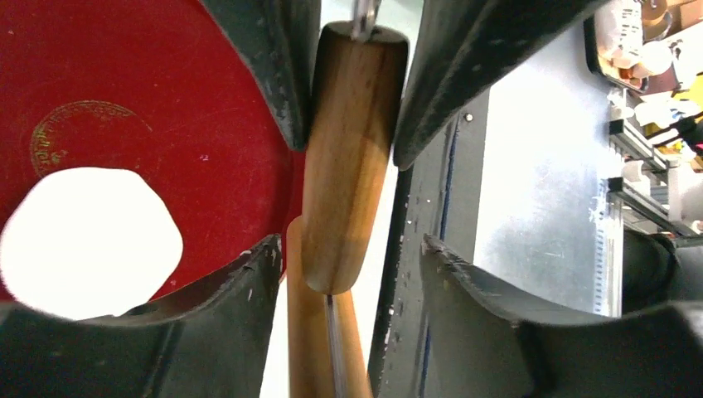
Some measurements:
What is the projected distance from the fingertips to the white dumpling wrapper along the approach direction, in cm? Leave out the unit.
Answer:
4.5
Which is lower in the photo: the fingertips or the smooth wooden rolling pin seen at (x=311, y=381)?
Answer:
the smooth wooden rolling pin seen at (x=311, y=381)
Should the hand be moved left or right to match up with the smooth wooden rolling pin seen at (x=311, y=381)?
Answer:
left
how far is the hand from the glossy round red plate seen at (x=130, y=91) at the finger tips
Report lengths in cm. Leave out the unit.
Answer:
20.7
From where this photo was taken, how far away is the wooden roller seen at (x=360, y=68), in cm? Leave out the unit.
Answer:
8.2
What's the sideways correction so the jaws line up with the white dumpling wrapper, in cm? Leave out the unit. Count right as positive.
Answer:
-16.7
